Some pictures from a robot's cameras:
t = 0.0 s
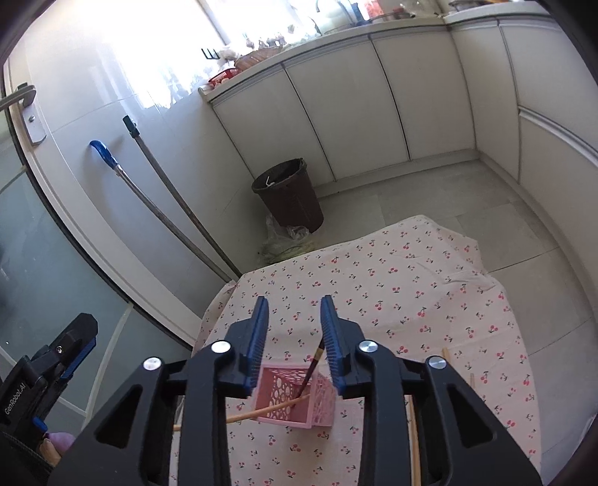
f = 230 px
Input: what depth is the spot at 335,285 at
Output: 17.2 inches.
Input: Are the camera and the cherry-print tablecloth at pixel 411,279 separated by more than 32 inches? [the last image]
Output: No.
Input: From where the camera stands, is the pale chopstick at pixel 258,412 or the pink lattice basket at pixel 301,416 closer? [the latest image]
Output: The pale chopstick.
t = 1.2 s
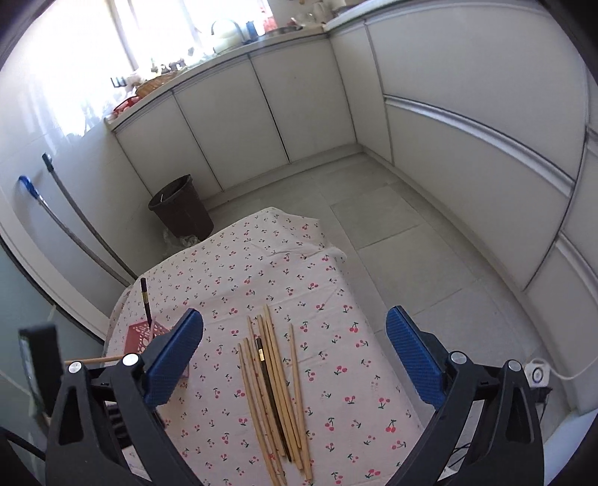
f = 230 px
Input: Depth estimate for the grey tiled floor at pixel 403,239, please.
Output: 28.8 inches.
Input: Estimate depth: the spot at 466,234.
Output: 24.7 inches.
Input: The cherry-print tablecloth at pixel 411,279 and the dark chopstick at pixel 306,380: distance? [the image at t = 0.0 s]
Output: 9.8 inches.
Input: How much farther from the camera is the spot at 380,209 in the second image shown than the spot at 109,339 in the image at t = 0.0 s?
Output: 22.4 inches.
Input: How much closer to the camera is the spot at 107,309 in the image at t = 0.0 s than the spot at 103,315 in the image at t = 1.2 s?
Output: 6.3 inches.
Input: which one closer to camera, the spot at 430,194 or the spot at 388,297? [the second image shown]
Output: The spot at 388,297.
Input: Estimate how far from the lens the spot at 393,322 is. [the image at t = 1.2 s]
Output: 4.0 inches.
